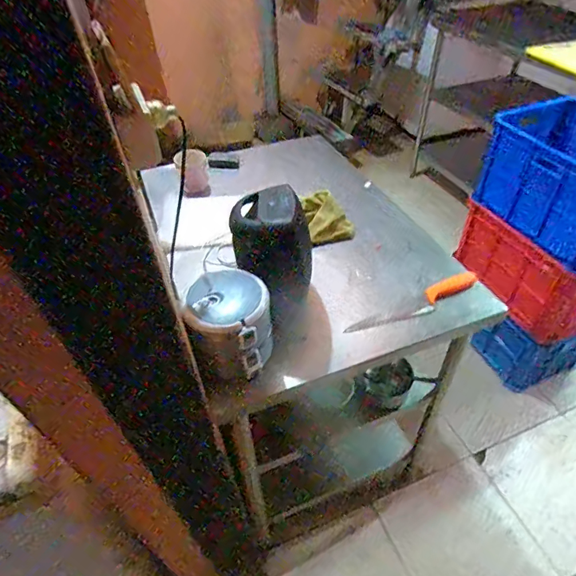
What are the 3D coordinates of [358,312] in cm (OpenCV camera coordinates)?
(14.1, 4.9, 86.6)

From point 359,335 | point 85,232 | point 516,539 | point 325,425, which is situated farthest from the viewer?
point 516,539

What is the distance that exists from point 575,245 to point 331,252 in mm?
882

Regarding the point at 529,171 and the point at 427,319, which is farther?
the point at 529,171

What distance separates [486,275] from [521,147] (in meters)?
0.46

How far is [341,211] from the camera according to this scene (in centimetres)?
103.5

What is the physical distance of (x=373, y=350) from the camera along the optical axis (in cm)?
79.7

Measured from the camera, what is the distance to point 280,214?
742mm

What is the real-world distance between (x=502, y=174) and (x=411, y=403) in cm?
88.7

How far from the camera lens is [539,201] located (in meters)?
1.41

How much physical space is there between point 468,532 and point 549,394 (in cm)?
64.0

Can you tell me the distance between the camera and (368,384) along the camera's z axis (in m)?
1.04

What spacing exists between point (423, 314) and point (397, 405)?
34.9cm

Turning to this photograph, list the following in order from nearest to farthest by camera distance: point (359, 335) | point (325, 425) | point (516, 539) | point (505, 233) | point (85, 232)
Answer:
point (85, 232) → point (359, 335) → point (325, 425) → point (516, 539) → point (505, 233)

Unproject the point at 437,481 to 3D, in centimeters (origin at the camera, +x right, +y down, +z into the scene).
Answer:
(47.9, 62.2, 138.0)

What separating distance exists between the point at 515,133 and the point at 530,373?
84.1 centimetres

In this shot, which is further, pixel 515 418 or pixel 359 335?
pixel 515 418

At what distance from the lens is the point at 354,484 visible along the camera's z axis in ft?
4.38

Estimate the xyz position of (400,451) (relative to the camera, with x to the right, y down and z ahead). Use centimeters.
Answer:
(35.1, 51.0, 134.2)

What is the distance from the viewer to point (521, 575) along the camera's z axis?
48.70 inches

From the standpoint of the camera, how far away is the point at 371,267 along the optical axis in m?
0.96

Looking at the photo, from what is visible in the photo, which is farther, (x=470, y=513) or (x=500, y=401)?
(x=500, y=401)

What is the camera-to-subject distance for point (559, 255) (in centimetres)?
139.6
